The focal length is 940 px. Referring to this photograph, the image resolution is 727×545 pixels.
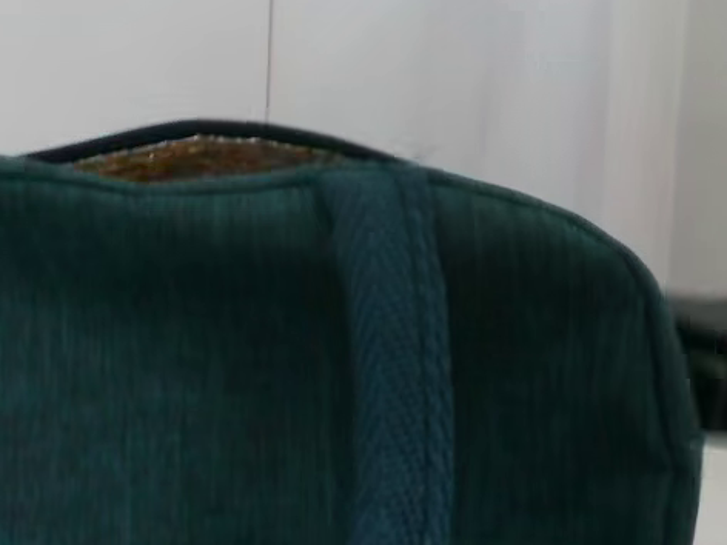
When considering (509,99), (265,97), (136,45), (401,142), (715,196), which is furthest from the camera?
(715,196)

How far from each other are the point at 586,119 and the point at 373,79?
49.7 centimetres

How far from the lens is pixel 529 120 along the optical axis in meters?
1.035

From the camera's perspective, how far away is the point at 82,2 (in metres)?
0.527

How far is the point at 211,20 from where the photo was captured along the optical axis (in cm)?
61.1

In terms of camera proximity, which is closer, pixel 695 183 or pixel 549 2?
pixel 549 2

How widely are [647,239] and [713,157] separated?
0.744 feet

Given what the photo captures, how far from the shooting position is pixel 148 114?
0.571 meters

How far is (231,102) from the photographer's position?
63.2 centimetres

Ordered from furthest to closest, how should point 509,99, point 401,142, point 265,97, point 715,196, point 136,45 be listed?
point 715,196 → point 509,99 → point 401,142 → point 265,97 → point 136,45

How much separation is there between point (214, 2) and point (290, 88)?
92 mm

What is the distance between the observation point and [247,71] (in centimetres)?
64.3

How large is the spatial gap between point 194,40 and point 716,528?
0.486 meters

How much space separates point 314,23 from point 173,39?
0.149 m

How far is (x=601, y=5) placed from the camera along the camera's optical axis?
1198mm

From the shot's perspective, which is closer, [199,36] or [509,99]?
[199,36]

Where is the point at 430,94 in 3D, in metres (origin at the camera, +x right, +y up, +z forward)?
(0.061, 0.162, 0.851)

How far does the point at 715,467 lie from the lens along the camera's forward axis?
0.804m

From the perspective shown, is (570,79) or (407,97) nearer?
(407,97)

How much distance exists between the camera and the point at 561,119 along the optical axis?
3.650ft

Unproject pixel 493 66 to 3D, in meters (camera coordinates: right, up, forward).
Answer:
(0.133, 0.210, 0.952)

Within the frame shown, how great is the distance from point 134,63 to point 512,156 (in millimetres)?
535

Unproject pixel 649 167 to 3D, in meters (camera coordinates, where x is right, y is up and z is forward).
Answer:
(0.435, 0.161, 1.423)
